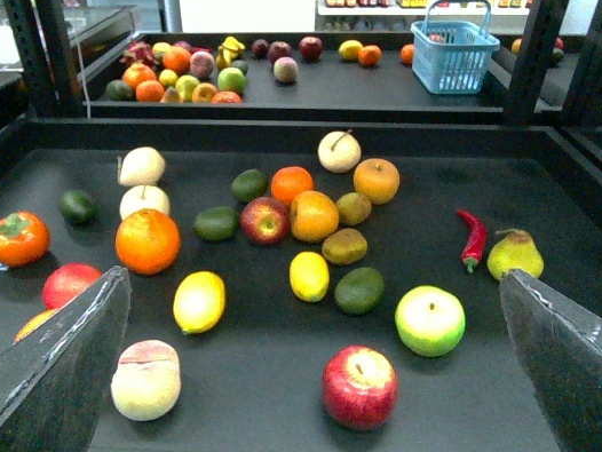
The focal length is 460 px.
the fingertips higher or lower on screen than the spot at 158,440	higher
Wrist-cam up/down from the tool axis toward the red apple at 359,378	down
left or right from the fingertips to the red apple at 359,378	right
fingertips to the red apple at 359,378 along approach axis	24 centimetres
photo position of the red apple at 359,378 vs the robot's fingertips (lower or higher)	lower
